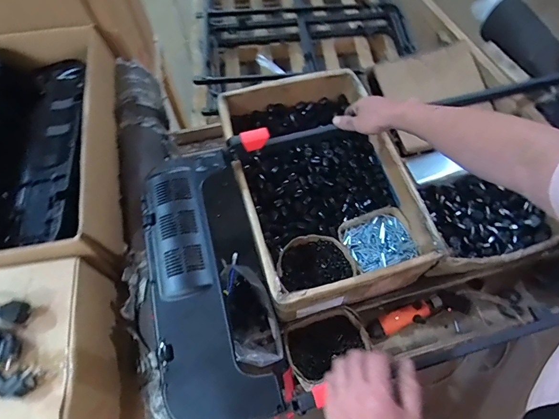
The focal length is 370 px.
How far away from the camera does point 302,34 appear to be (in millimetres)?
2142

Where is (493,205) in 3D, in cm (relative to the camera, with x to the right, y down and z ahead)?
(51.5, -0.8, 86.9)

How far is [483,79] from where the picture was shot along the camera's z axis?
102.3 centimetres

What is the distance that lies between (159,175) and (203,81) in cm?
123.8

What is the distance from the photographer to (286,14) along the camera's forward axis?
2261 millimetres

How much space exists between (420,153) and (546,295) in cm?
44.5

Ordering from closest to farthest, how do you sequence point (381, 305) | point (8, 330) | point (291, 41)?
point (8, 330) < point (381, 305) < point (291, 41)

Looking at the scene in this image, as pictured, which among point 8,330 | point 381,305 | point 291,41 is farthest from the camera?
point 291,41

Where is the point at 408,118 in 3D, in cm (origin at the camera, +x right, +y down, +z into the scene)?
(20.9, -14.7, 59.0)

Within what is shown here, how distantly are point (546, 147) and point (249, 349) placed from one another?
61.8 cm

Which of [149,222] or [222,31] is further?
[222,31]

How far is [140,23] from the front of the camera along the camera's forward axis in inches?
44.65

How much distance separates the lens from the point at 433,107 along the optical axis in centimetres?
57.0

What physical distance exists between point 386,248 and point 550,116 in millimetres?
534

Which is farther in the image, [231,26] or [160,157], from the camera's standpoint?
[231,26]

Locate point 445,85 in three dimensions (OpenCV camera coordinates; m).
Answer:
(0.492, -0.368, 1.078)

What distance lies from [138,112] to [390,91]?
0.803m

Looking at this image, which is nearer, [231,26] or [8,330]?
[8,330]

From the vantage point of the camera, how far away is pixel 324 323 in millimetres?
799

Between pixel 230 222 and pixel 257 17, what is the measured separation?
189.8 centimetres

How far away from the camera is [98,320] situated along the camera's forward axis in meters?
0.671

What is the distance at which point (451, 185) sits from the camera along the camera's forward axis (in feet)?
2.990

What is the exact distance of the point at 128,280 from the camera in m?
0.681
